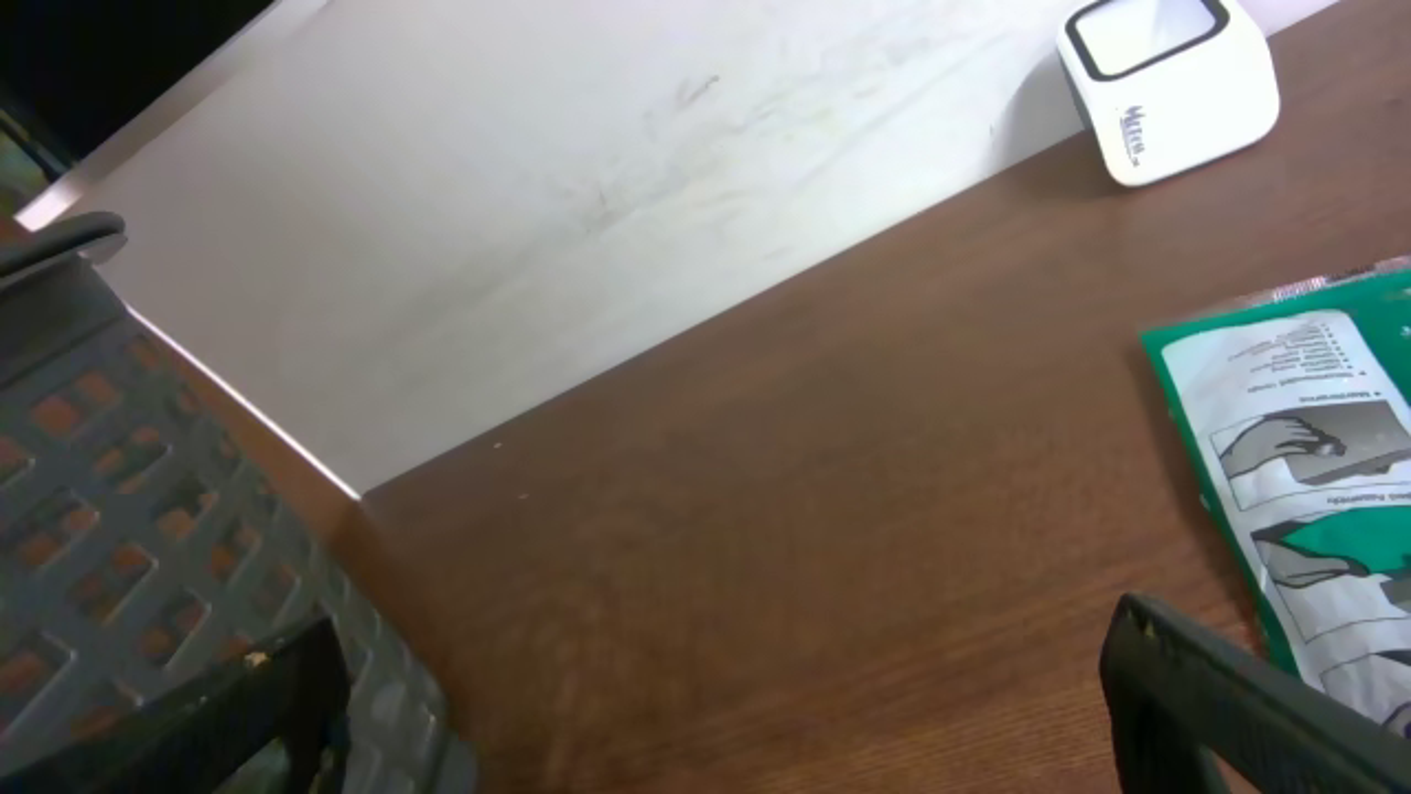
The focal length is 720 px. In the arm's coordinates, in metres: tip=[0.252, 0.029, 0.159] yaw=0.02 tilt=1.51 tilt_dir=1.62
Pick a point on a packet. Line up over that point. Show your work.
Packet: pixel (1286, 371)
Going straight down, the gripper lands: below the image
Gap right in the image ≈ 0.165 m
Gap up in the image ≈ 0.167 m
Image right, in the arm's axes = (cos(yaw), sin(yaw)) = (cos(0.02), sin(0.02)) = (1.000, 0.020)
Image up, in the arm's axes = (-sin(yaw), cos(yaw)) = (-0.020, 1.000)
Move = gap right * image right + gap up * image up = 0.165 * (1.000, 0.020) + 0.167 * (-0.020, 1.000) = (0.162, 0.170) m
Goal = tip + move = (0.252, 0.029) + (0.162, 0.170) = (0.414, 0.199) m
Distance to move = sqrt(0.162^2 + 0.170^2) = 0.235 m
Already lined up (within 0.02 m)? 0.235 >= 0.02, so no
